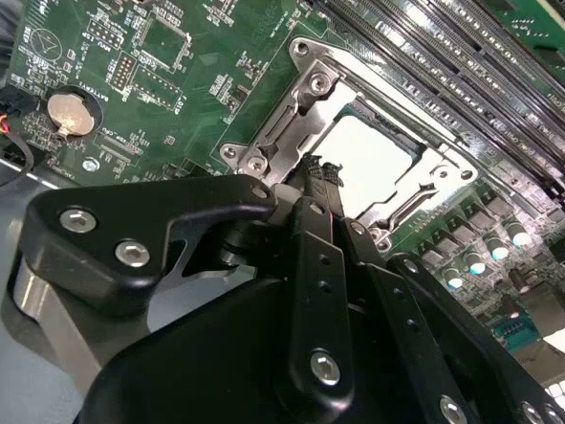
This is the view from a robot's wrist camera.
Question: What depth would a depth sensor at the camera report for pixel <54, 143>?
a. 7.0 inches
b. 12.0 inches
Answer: a

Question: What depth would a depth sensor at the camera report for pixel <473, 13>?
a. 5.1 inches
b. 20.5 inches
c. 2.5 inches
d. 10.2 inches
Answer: a

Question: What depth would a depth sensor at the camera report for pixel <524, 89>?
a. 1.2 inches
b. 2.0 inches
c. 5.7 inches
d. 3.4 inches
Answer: c

